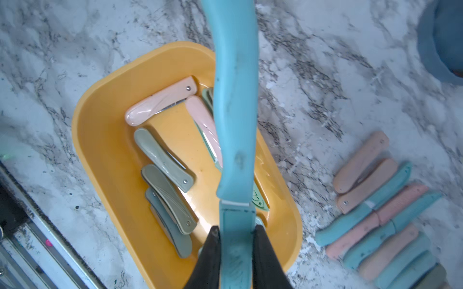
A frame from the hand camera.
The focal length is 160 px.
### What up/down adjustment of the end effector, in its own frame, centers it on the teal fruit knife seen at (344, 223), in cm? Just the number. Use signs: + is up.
-10.6

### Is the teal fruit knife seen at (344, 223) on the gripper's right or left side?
right

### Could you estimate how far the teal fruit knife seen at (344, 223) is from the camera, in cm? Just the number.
22.6

